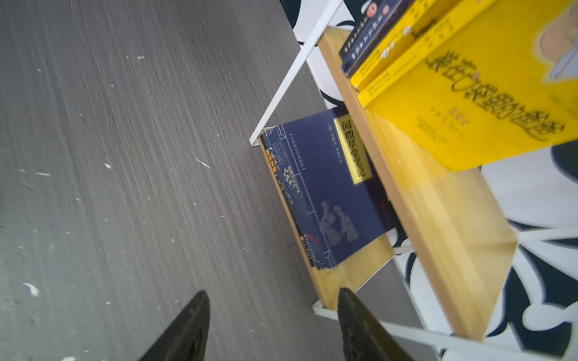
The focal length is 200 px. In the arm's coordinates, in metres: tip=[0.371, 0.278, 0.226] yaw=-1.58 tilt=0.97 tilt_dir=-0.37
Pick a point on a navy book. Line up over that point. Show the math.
Navy book: pixel (320, 162)
Spot straight below the gripper: (200, 285)
Gap right in the picture ~ 0.125 m
Gap up in the picture ~ 0.149 m
Picture right, in the arm's axes = (cos(yaw), sin(yaw)) = (cos(-1.58), sin(-1.58)) = (-0.009, -1.000)
Picture up, in the arm's axes = (-sin(yaw), cos(yaw)) = (1.000, -0.009)
Move = gap right * picture right + gap up * picture up = 0.125 * (-0.009, -1.000) + 0.149 * (1.000, -0.009) = (0.148, -0.126) m
Target = tip + move = (0.371, 0.278) + (0.148, -0.126) = (0.519, 0.152) m
Length of the move = sqrt(0.148**2 + (-0.126)**2) = 0.194 m
Lined up before the move (within 0.02 m)? 0.194 >= 0.02, so no
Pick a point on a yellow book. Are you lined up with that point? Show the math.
Yellow book: pixel (478, 92)
Spot straight below the gripper: (200, 285)
Gap right in the picture ~ 0.144 m
Gap up in the picture ~ 0.129 m
Picture right, in the arm's axes = (cos(yaw), sin(yaw)) = (cos(-1.58), sin(-1.58)) = (-0.009, -1.000)
Picture up, in the arm's axes = (-sin(yaw), cos(yaw)) = (1.000, -0.009)
Move = gap right * picture right + gap up * picture up = 0.144 * (-0.009, -1.000) + 0.129 * (1.000, -0.009) = (0.128, -0.145) m
Target = tip + move = (0.371, 0.278) + (0.128, -0.145) = (0.499, 0.133) m
Length of the move = sqrt(0.128**2 + (-0.145)**2) = 0.193 m
Lined up (within 0.02 m)? 0.193 >= 0.02, so no
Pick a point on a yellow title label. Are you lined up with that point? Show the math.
Yellow title label: pixel (354, 149)
Spot straight below the gripper: (200, 285)
Gap right in the picture ~ 0.175 m
Gap up in the picture ~ 0.172 m
Picture right, in the arm's axes = (cos(yaw), sin(yaw)) = (cos(-1.58), sin(-1.58)) = (-0.009, -1.000)
Picture up, in the arm's axes = (-sin(yaw), cos(yaw)) = (1.000, -0.009)
Move = gap right * picture right + gap up * picture up = 0.175 * (-0.009, -1.000) + 0.172 * (1.000, -0.009) = (0.170, -0.177) m
Target = tip + move = (0.371, 0.278) + (0.170, -0.177) = (0.541, 0.101) m
Length of the move = sqrt(0.170**2 + (-0.177)**2) = 0.245 m
Lined up (within 0.02 m)? 0.245 >= 0.02, so no
